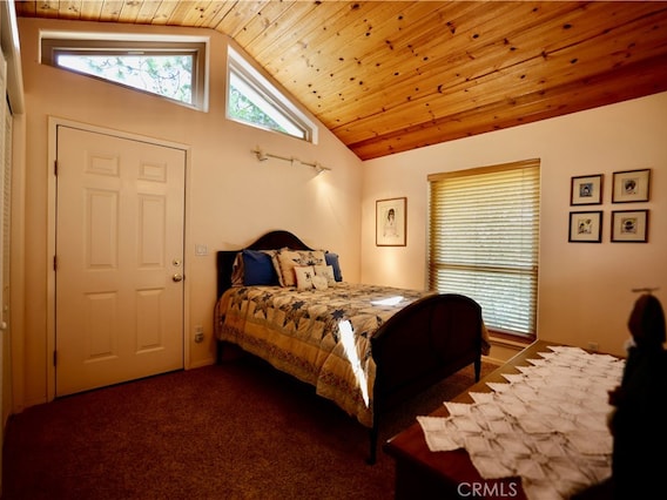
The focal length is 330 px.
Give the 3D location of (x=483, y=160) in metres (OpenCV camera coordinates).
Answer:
(1.64, -0.99, 3.62)

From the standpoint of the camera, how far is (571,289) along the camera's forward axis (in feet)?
9.99

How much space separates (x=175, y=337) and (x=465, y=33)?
365cm

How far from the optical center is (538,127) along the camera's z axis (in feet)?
10.6

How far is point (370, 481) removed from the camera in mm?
1723

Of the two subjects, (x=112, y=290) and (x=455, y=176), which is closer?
(x=112, y=290)

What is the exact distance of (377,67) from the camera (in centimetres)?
324

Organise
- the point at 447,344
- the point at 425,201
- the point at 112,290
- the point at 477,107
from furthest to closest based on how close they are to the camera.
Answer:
the point at 425,201 > the point at 477,107 > the point at 112,290 > the point at 447,344

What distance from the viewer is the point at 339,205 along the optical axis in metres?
4.59

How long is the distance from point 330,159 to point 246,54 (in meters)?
1.54

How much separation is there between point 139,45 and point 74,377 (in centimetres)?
293

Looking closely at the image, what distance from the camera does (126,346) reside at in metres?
2.86

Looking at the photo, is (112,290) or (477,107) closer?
(112,290)

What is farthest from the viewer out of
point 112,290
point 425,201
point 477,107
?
point 425,201

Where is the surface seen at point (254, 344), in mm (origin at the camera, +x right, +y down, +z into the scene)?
(-670, 797, 2796)

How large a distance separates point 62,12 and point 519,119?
160 inches

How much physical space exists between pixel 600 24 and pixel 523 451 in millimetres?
2889

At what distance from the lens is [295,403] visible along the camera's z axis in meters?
2.56

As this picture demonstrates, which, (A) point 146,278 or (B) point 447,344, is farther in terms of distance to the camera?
(A) point 146,278

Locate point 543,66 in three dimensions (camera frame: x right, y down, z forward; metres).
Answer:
(1.72, -1.51, 2.71)

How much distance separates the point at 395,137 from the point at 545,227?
2.01 m

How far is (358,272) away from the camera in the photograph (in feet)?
16.1

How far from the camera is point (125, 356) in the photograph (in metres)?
2.86
